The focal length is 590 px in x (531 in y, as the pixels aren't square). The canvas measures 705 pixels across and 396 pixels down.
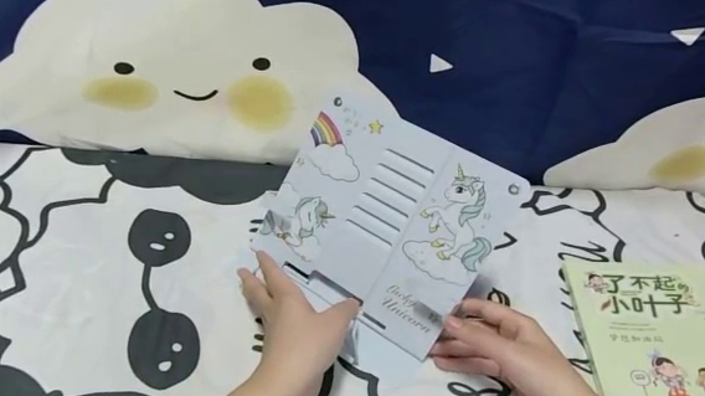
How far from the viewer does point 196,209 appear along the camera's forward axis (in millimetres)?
649

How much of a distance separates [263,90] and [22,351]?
14.37 inches

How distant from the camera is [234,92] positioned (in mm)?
675

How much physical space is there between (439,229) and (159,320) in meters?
0.262

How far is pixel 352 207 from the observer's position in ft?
1.788

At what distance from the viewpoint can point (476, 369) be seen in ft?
1.634

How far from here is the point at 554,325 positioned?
0.543m

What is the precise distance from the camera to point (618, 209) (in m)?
0.683

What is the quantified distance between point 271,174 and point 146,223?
0.156m

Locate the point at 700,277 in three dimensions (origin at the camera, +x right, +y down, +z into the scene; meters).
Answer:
(0.354, 0.090, 0.582)

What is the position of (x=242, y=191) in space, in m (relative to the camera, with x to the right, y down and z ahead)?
(-0.123, -0.008, 0.677)

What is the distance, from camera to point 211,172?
2.307 ft

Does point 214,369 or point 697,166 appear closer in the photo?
point 214,369

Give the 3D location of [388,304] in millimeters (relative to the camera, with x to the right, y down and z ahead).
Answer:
(33, 105, 524)

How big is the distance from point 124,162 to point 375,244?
0.343m

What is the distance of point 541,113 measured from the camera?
1.980 feet

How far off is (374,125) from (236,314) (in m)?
0.228

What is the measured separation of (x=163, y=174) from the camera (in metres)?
0.694

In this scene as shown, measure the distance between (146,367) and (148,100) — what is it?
33.8cm
